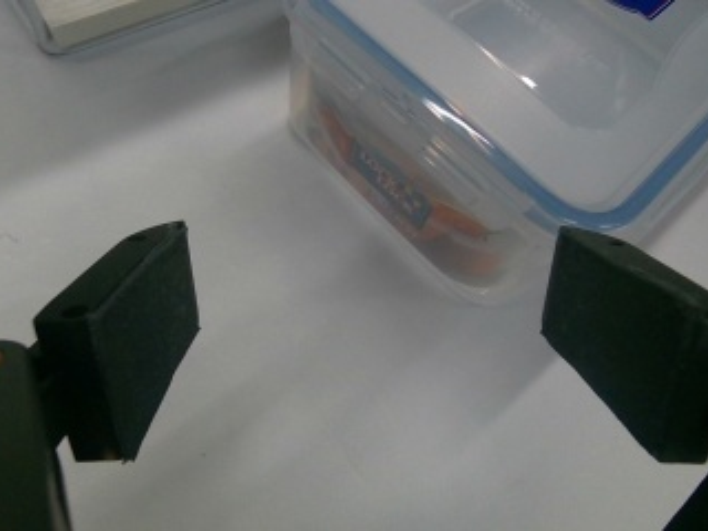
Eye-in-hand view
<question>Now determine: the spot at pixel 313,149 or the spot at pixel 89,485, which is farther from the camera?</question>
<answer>The spot at pixel 313,149, I'd say.</answer>
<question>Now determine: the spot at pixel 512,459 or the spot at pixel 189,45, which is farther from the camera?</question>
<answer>The spot at pixel 189,45, I'd say.</answer>
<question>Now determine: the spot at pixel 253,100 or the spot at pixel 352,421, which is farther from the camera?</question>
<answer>The spot at pixel 253,100, I'd say.</answer>
